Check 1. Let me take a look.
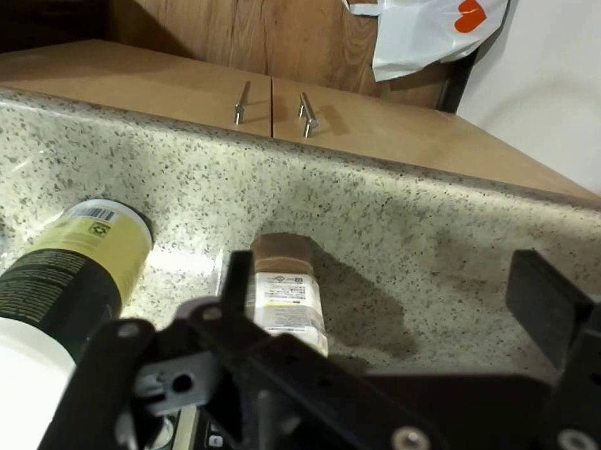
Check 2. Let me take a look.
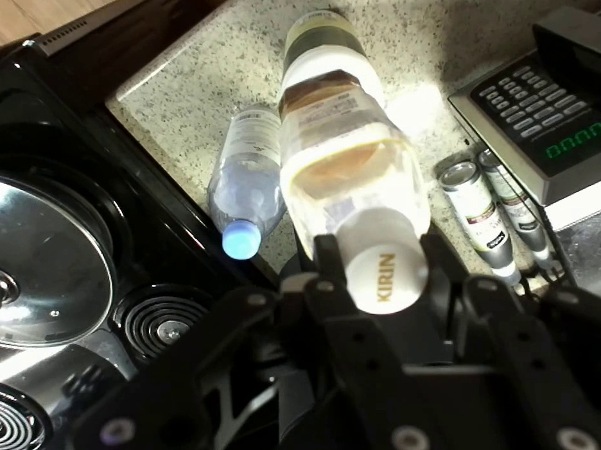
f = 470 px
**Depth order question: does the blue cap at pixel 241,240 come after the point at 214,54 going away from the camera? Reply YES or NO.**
NO.

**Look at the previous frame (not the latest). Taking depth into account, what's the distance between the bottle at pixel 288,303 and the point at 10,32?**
664 millimetres

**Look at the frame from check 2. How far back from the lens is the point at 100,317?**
Roughly 610 millimetres from the viewpoint.

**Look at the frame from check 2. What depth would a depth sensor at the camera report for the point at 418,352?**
445 millimetres from the camera.

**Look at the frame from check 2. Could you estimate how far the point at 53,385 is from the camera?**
Maybe 832 millimetres.

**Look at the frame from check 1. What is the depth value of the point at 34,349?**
The camera is 251 millimetres from the point at 34,349.

